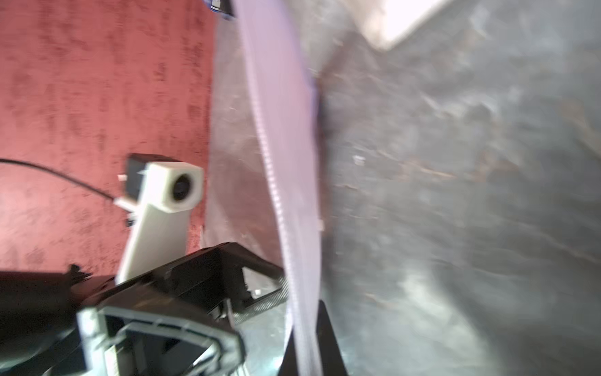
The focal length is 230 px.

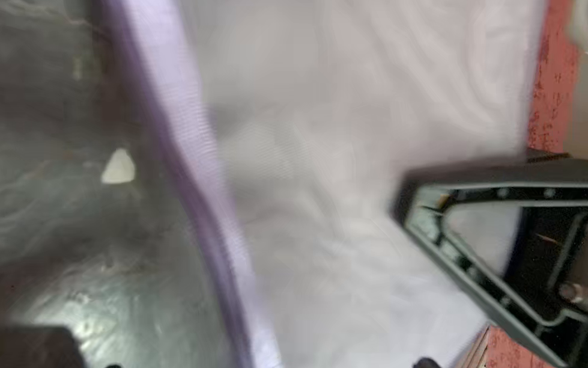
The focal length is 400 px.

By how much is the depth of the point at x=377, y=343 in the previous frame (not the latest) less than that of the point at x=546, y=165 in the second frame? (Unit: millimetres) 22
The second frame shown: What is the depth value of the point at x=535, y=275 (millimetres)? 155
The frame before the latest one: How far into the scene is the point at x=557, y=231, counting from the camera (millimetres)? 67
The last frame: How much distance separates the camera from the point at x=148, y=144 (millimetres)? 104
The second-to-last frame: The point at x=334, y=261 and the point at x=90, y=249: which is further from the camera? point at x=90, y=249
